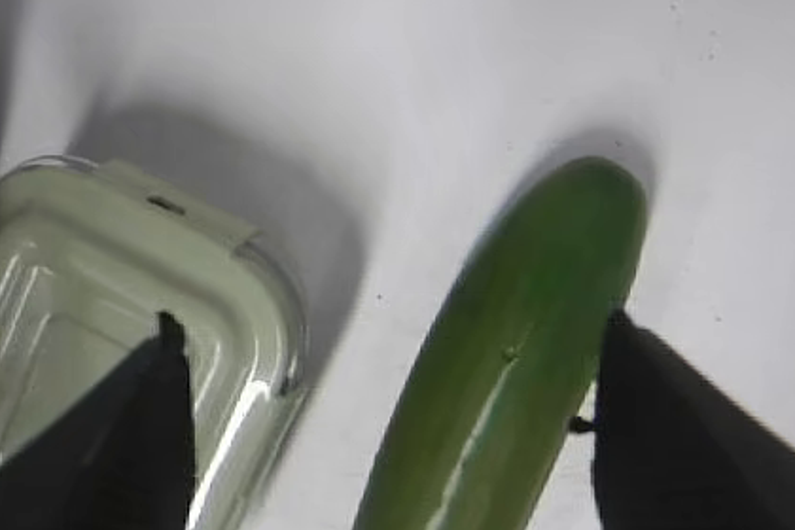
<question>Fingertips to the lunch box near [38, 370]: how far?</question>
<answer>17.1 cm</answer>
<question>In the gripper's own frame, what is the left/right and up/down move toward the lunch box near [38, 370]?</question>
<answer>Left by 9.6 cm / down by 7.6 cm</answer>
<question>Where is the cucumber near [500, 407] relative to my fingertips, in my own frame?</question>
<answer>Right by 3.1 cm / down by 8.2 cm / forward by 10.5 cm</answer>
